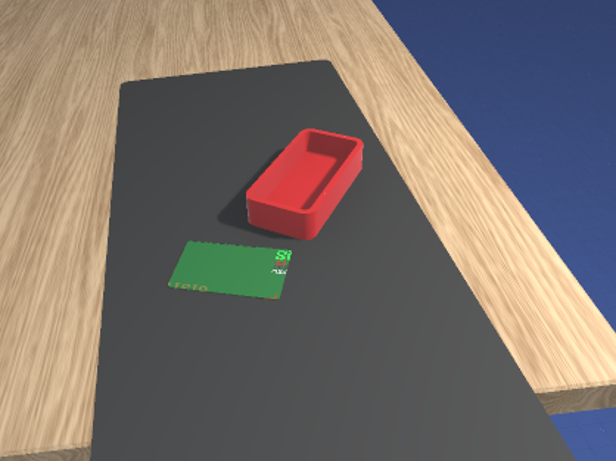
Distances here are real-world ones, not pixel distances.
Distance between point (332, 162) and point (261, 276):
16 cm
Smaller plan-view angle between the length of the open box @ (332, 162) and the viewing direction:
25 deg
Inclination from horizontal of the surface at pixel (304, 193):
0 deg
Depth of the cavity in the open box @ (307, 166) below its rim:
2 cm
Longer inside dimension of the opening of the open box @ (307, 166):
11 cm
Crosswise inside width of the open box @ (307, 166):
5 cm
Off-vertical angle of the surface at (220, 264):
90 deg
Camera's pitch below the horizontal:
40 deg
